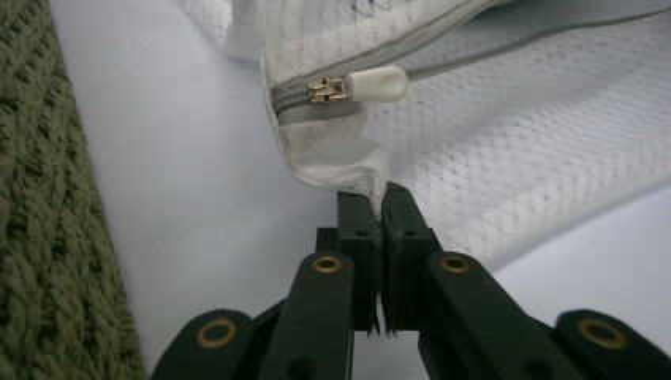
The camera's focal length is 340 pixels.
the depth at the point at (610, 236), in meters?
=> 0.129 meters or so.
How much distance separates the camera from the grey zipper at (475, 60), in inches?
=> Looks like 6.9 inches.
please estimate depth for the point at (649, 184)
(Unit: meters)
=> The depth is 0.133 meters.
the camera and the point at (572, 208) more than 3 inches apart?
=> yes
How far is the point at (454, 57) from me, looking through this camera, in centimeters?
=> Its depth is about 17.9 centimeters.
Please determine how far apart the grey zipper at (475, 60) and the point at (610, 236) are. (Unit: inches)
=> approx 4.0 inches
